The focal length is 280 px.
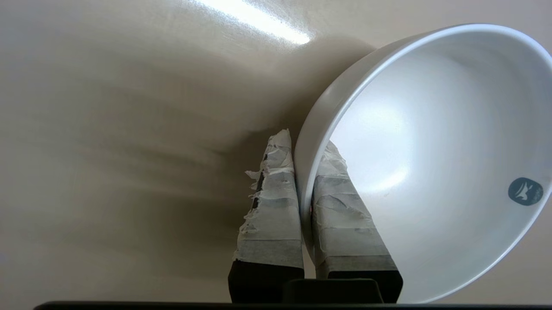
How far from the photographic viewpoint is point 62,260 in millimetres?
162

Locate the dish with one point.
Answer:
[431,150]

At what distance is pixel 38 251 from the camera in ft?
0.52
